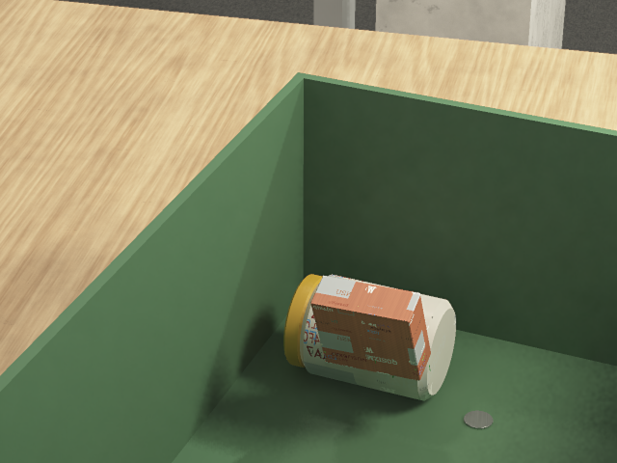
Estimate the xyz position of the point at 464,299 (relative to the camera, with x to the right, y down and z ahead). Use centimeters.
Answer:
(13.6, 5.9, 157.1)

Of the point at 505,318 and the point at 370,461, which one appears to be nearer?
the point at 370,461

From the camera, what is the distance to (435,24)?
2.54m

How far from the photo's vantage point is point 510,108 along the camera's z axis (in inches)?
77.69

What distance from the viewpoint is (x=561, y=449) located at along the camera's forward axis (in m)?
1.44

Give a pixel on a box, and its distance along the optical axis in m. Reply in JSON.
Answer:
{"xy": [371, 327], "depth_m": 1.393}

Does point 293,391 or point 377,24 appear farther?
point 377,24

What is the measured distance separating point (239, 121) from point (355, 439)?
1.906 feet

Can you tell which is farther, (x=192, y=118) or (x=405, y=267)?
(x=192, y=118)

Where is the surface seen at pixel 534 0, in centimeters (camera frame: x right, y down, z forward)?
(31.9, -32.5, 254.3)

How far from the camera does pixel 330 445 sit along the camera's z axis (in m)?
1.44

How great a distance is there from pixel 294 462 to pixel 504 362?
0.23 m

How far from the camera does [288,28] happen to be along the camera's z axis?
2.15 metres

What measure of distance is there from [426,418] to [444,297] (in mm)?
141

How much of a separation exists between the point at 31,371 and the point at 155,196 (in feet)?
2.12

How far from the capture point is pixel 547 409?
1487 mm

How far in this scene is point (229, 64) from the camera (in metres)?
2.07

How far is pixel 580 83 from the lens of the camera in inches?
79.87
